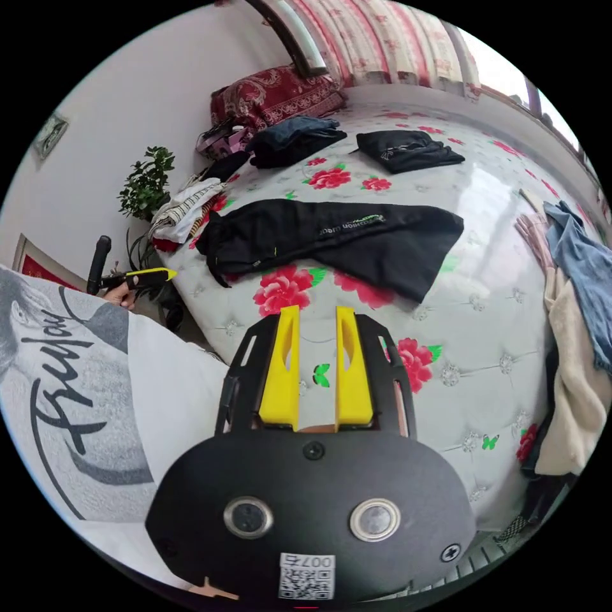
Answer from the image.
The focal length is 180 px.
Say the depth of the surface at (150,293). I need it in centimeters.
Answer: 128.5
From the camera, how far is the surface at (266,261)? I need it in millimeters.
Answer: 437
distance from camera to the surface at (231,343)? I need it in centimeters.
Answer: 39.4
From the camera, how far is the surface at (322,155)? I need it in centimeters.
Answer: 65.3
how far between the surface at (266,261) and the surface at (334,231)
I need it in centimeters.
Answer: 18.3
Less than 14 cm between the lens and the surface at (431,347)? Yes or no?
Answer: No.
